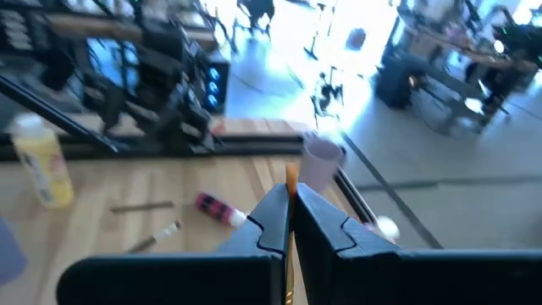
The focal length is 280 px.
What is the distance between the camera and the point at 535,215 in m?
2.109

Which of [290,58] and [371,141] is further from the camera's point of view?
[290,58]

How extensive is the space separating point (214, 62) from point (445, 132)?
261.5 centimetres

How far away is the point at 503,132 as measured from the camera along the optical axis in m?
3.321

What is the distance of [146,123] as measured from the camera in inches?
16.39

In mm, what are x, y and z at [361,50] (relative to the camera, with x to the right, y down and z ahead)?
(1558, -1695, 4674)

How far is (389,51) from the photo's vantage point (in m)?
3.962

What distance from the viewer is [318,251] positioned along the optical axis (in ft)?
0.246

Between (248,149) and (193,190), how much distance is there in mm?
182

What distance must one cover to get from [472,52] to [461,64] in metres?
0.373

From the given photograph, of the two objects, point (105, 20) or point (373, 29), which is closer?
point (105, 20)

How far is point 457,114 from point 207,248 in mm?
3384

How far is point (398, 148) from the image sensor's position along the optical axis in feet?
8.566

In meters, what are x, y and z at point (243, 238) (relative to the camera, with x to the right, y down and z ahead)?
(-0.006, 0.021, 0.064)

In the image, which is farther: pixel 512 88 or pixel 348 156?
pixel 512 88

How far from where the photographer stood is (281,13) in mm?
4325

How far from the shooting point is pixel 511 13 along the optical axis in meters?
2.938
